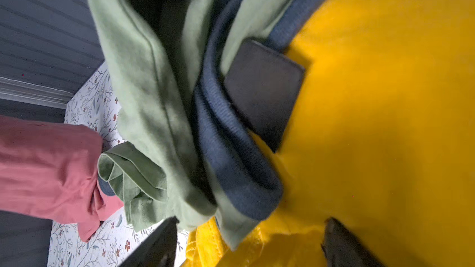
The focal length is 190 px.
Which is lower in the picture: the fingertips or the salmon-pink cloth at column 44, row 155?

the fingertips

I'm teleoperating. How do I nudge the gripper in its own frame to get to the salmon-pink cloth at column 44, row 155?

0.343 m to the left; 0.104 m down; 0.199 m forward

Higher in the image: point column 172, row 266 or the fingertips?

the fingertips

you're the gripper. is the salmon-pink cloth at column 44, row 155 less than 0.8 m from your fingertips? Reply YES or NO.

YES

